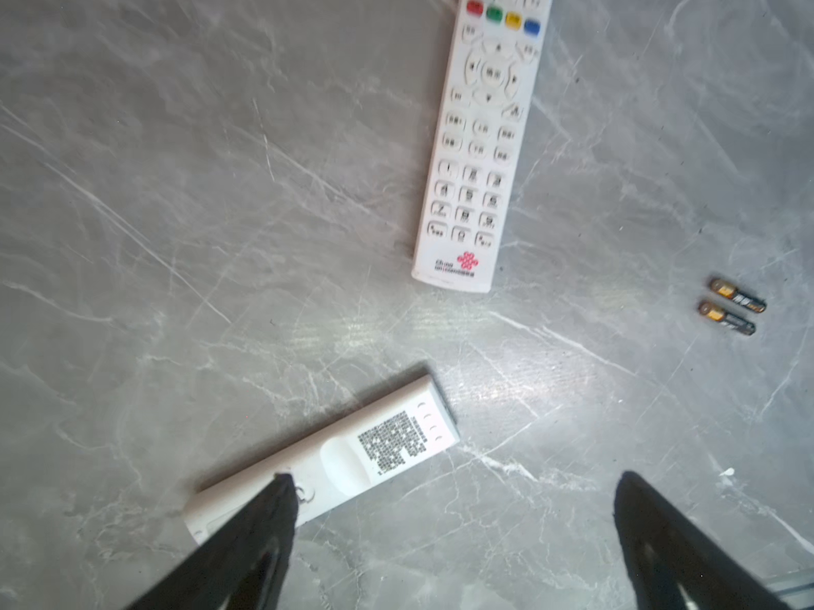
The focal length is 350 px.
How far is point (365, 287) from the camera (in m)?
0.222
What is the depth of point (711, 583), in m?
0.066
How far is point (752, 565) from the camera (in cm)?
32.2
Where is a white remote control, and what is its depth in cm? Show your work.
Pixel: (499, 29)
Edges: (436, 129), (521, 145)
Size in pixels = sqrt((521 - 436)^2 + (145 - 129)^2) = 86 px
Real size: about 4.8 cm
Depth = focal length * real size / size in pixels = 350 * 4.8 / 86 = 19.5 cm
